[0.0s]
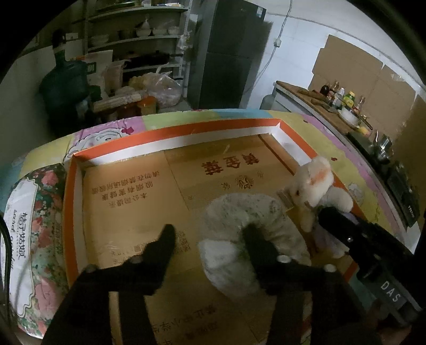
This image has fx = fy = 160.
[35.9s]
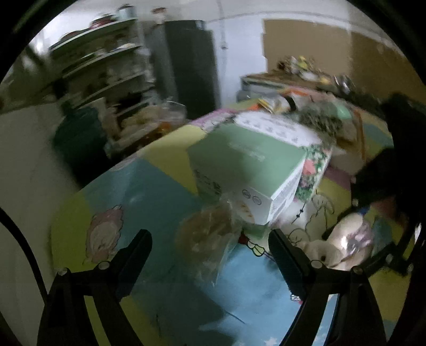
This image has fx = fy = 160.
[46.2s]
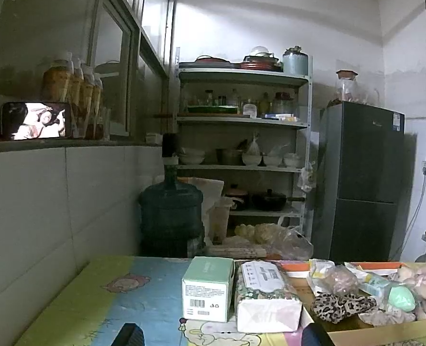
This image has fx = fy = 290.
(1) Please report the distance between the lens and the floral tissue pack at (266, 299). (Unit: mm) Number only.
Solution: 343
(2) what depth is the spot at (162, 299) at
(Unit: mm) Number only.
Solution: 444
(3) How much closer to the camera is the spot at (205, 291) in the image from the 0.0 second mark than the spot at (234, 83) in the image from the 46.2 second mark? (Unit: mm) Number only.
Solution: 2311
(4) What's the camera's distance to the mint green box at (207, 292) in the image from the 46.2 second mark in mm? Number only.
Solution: 375
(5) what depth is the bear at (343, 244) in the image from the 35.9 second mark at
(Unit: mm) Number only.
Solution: 92
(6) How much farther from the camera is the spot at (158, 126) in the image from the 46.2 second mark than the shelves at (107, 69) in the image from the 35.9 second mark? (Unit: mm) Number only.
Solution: 968
